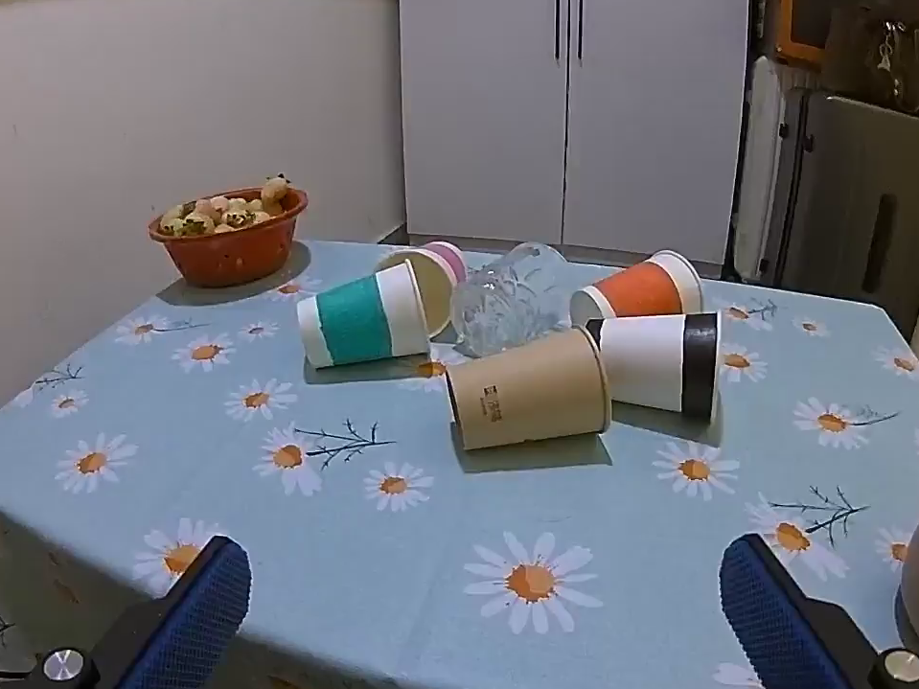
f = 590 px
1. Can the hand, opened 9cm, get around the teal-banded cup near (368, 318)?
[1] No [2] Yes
2
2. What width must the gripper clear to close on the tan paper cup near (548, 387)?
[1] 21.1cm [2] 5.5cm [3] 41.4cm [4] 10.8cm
2
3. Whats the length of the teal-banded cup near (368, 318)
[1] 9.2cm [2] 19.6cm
1
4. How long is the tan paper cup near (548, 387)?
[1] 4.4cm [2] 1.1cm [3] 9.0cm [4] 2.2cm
3
